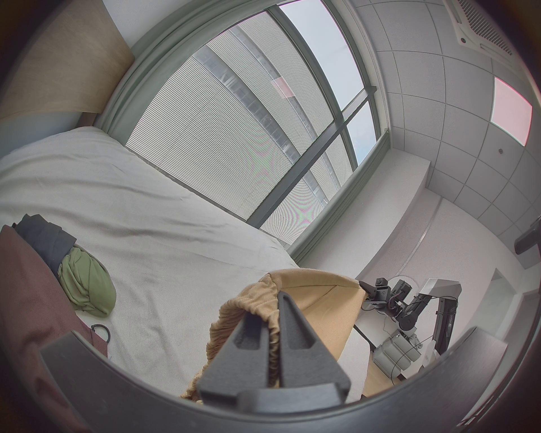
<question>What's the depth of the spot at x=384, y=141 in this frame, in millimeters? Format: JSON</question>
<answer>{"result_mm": 1923}</answer>
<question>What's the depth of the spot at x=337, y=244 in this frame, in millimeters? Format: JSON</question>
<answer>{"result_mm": 2042}</answer>
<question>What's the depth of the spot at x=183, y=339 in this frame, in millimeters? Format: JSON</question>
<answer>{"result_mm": 217}</answer>
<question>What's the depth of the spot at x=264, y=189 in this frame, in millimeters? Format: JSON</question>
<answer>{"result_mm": 1540}</answer>
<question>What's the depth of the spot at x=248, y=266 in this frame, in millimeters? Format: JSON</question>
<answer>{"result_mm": 711}</answer>
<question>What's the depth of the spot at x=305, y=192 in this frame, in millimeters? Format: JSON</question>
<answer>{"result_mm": 1732}</answer>
